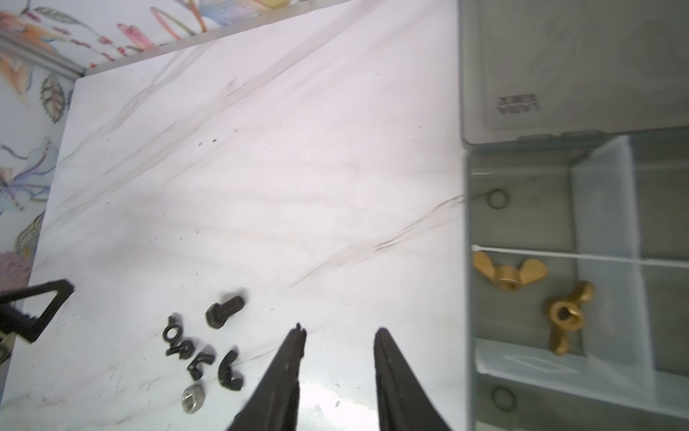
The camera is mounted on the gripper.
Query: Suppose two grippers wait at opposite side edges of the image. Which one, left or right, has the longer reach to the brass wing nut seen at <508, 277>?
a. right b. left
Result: b.
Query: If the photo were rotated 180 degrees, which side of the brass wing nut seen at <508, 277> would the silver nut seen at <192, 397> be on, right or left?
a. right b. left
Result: a.
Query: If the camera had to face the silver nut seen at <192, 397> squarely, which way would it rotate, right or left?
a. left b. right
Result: a.
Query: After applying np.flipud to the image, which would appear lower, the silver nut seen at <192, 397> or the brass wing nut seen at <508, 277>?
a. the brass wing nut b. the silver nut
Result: a.
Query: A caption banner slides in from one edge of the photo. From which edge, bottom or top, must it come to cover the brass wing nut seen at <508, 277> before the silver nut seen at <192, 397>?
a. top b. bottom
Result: a.
